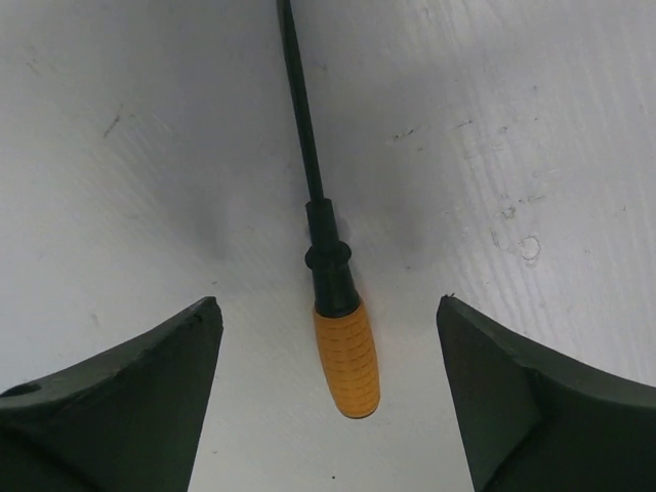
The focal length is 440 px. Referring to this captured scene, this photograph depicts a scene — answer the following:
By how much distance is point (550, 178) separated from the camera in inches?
5.69

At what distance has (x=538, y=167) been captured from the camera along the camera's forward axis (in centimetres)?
14.3

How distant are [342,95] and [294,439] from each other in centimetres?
17.5

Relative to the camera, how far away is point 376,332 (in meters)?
0.185

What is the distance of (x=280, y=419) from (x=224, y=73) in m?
0.164

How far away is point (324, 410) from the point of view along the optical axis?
21.5 centimetres

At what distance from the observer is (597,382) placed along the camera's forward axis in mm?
74

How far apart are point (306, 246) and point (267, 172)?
1.24 inches

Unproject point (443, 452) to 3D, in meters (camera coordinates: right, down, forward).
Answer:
(0.061, 0.110, 0.232)

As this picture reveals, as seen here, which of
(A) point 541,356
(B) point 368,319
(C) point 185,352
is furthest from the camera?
(B) point 368,319

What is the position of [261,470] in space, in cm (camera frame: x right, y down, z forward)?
(-3.7, 12.5, 24.5)

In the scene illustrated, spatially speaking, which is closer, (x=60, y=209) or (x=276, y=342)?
(x=60, y=209)

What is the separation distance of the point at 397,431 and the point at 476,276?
101mm

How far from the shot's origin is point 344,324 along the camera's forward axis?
16.0cm

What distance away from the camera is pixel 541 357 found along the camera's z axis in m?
0.090

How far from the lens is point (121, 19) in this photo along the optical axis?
0.124 meters

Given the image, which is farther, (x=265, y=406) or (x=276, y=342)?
(x=265, y=406)

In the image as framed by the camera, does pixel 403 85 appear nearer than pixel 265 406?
Yes

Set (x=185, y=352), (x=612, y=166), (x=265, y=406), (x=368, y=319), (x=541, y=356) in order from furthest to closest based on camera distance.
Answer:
(x=265, y=406)
(x=368, y=319)
(x=612, y=166)
(x=185, y=352)
(x=541, y=356)

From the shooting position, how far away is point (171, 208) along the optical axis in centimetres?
15.6

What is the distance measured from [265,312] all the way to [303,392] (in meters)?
0.051

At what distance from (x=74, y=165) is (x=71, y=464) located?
113 millimetres

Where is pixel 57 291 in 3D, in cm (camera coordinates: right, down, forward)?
(-10.8, 1.8, 17.8)
